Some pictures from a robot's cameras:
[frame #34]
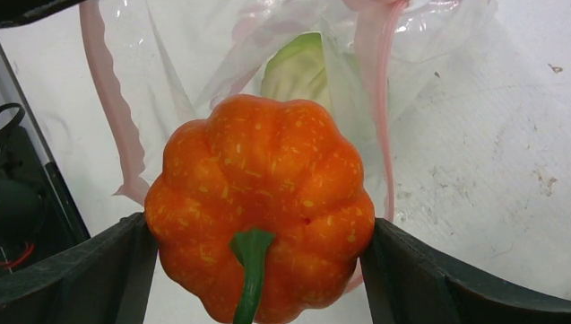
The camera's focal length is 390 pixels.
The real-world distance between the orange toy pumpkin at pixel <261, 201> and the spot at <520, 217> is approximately 27 cm.
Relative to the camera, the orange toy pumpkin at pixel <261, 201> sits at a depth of 12 cm.
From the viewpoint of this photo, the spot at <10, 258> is 36 cm away.
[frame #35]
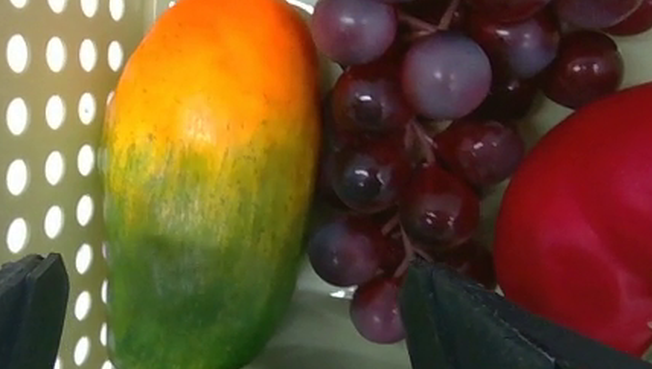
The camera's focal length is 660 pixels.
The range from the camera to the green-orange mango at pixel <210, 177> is 16 cm.
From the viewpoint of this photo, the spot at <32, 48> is 15 cm away.
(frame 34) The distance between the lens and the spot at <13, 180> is 35 cm.
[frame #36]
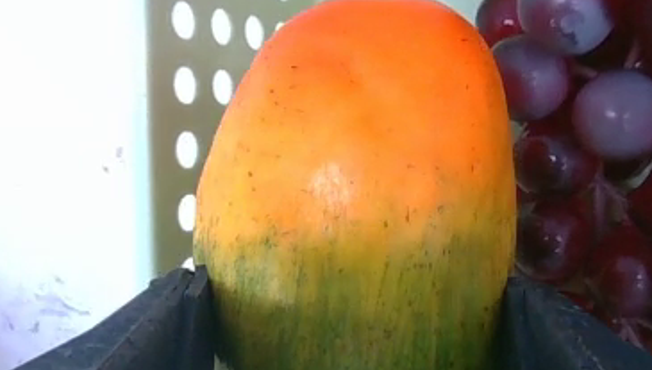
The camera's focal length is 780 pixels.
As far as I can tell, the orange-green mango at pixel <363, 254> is 12 cm from the camera.
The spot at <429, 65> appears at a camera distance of 13 cm.
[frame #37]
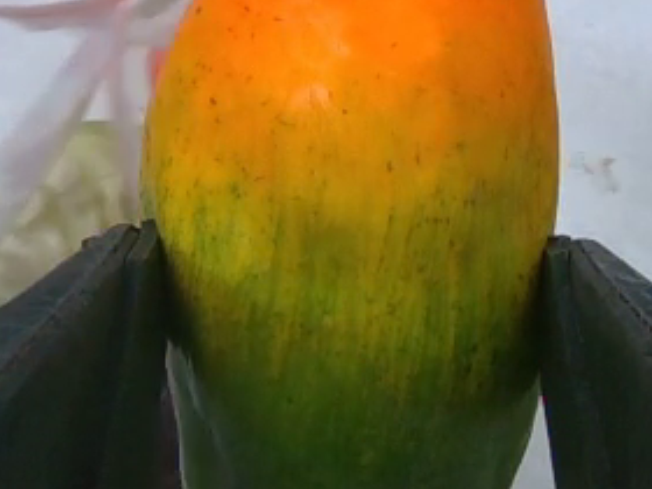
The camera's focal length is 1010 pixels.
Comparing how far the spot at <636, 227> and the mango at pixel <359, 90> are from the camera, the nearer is the mango at pixel <359, 90>.
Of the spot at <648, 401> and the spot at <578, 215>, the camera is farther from the spot at <578, 215>.
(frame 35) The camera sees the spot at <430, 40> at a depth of 15 cm.
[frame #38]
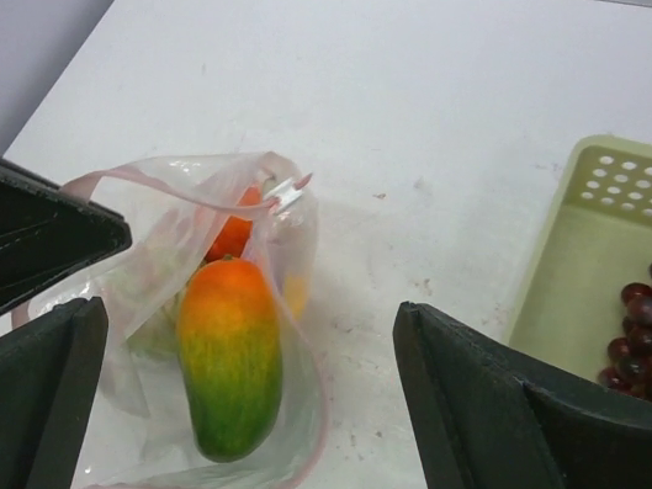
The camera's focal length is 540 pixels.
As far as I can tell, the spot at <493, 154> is 51 cm from the camera.
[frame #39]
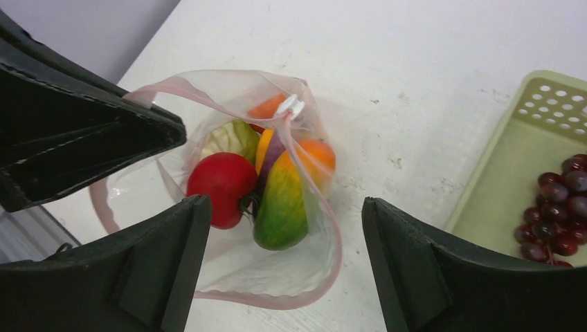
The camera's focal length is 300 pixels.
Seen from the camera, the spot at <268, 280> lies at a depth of 38 cm.
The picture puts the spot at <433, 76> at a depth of 42 cm.
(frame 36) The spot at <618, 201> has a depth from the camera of 18 cm.
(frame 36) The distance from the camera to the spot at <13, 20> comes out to 29 cm.
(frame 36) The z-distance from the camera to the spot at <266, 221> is 13 cm.
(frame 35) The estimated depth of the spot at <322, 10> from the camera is 16 cm.
